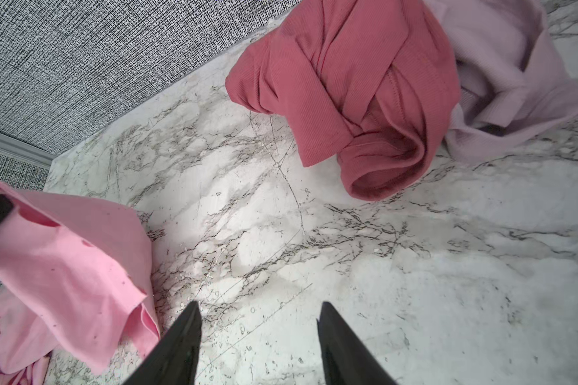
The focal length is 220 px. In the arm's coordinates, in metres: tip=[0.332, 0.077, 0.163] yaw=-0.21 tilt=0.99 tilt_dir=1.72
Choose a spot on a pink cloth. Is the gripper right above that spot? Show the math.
Pink cloth: at (520, 92)
Spot straight below the gripper: (331, 304)
Offset right in the picture ≈ 0.168 m
Offset up in the picture ≈ 0.136 m
Picture right, in the arm's axes = (cos(yaw), sin(yaw)) = (cos(-0.21), sin(-0.21)) = (0.978, -0.208)
Picture up, in the arm's axes = (-sin(yaw), cos(yaw)) = (0.208, 0.978)
Move = offset right · picture right + offset up · picture up = 0.168 · (0.978, -0.208) + 0.136 · (0.208, 0.978) = (0.193, 0.098) m
Goal = tip + move = (0.332, 0.077) + (0.193, 0.098) = (0.525, 0.175) m
Length of the move = √(0.193² + 0.098²) = 0.216 m
Lined up (within 0.02 m)? 0.216 ≥ 0.02, so no
